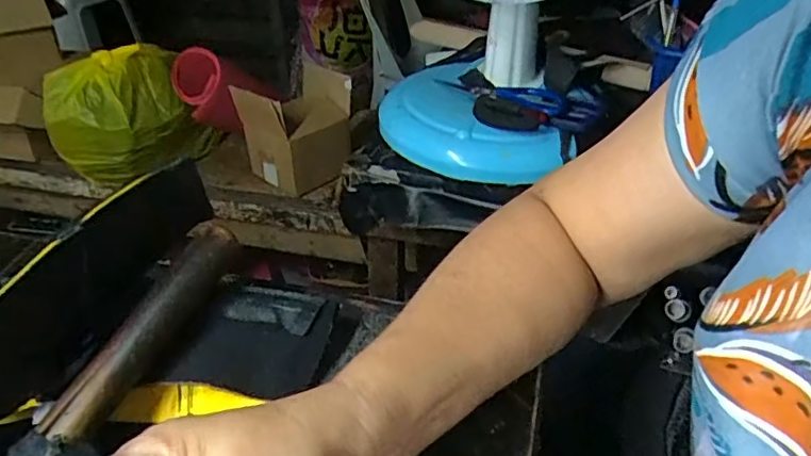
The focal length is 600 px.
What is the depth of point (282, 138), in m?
0.944
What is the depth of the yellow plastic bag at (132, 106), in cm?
101.5
